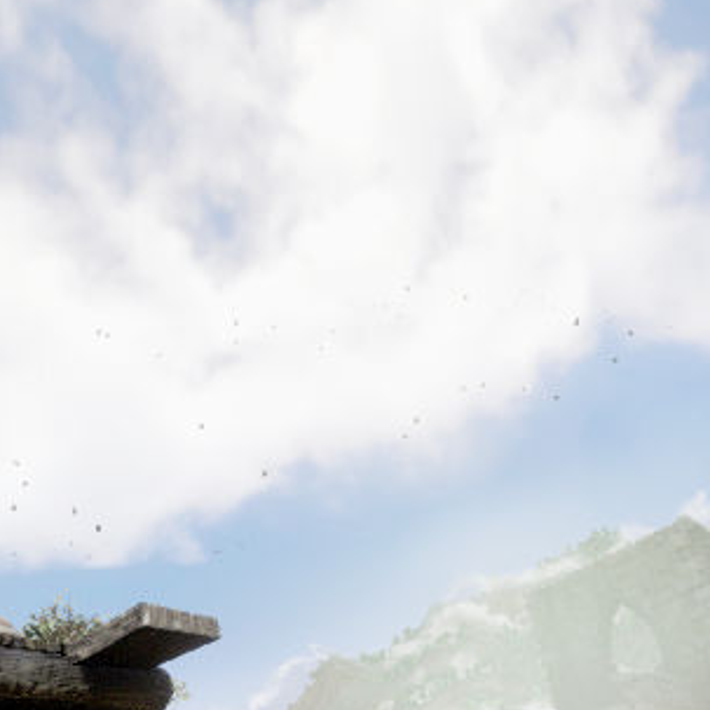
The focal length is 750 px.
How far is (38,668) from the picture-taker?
3724mm

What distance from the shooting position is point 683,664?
18.5 meters

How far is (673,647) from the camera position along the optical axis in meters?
18.8

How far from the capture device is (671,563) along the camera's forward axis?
1991cm

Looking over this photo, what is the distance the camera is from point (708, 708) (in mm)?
17063

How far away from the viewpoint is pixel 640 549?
20.8 meters

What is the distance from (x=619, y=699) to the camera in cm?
1929

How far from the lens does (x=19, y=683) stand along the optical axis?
3.62 meters
